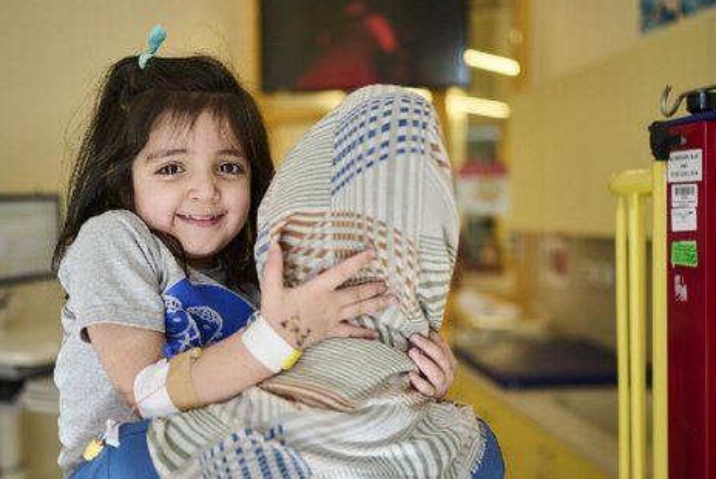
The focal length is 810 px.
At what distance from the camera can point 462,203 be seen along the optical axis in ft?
13.3

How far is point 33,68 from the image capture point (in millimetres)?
3074

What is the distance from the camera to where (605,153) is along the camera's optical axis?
7.98 ft

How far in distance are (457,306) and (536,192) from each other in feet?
4.52

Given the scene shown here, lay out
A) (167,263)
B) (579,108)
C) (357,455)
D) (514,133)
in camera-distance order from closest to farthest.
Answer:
1. (357,455)
2. (167,263)
3. (579,108)
4. (514,133)

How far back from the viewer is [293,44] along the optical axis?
148 inches

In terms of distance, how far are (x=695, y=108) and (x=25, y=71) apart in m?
2.62

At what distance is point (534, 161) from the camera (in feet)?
10.5

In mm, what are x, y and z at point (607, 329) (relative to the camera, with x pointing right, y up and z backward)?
(1037, -376, -3428)

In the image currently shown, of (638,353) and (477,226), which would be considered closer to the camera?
(638,353)

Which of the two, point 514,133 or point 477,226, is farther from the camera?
point 477,226

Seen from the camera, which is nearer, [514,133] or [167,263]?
[167,263]

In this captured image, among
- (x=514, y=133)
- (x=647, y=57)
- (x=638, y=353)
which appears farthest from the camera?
(x=514, y=133)

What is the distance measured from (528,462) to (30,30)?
2.42m

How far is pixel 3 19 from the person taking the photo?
2.95 meters

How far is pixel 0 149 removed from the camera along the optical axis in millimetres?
2942

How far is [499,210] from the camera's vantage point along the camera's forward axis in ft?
12.7

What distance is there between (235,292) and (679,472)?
0.66m

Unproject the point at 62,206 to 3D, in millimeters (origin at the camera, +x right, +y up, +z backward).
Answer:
(-1145, 129, -3100)

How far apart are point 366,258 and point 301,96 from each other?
3465mm

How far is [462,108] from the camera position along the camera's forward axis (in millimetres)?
4654

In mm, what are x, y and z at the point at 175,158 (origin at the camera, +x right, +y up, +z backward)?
(-243, 108, -1070)

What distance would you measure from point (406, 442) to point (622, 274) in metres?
0.60
